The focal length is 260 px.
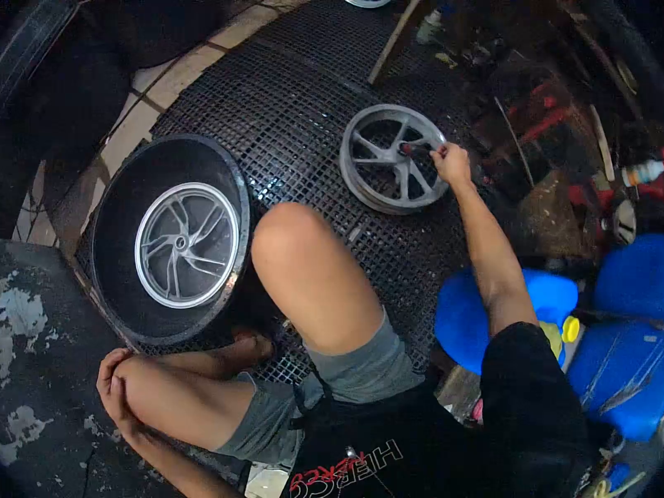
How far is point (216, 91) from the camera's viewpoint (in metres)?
0.80

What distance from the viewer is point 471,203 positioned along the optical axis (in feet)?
1.40

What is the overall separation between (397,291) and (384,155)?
43.5cm

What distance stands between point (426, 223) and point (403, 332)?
38.0 cm

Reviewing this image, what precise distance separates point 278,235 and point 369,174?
628 mm

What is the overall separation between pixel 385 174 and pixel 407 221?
17.5 cm

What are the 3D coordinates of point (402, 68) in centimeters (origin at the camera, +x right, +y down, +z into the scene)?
(30.8, -79.3, 88.8)

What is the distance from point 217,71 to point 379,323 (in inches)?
43.98

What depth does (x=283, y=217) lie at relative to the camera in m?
0.28

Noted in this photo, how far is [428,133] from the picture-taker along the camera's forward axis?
737mm

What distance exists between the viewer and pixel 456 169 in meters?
0.47

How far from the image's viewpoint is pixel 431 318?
2.649 ft

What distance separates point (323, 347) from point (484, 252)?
11.16 inches

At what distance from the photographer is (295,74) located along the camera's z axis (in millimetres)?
836

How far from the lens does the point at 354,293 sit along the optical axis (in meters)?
0.32

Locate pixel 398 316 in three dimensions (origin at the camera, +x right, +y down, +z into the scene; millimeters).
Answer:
(218, 224, 805)

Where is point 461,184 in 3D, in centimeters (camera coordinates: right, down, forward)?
(26.0, -12.9, 45.5)

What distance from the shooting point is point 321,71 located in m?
0.85
